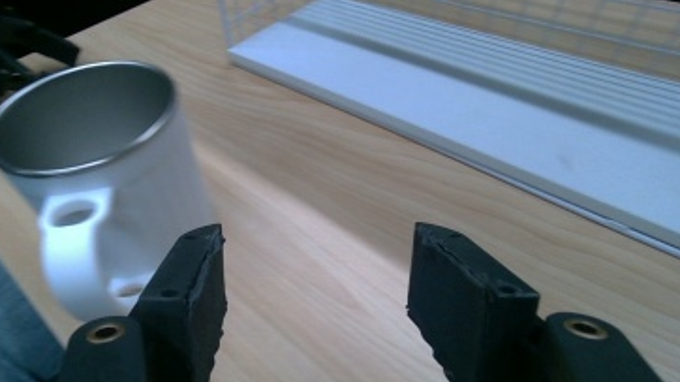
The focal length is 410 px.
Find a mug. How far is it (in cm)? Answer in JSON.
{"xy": [85, 138], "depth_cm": 20.7}
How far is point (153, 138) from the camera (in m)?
0.169
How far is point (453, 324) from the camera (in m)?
0.082
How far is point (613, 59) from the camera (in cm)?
34.9
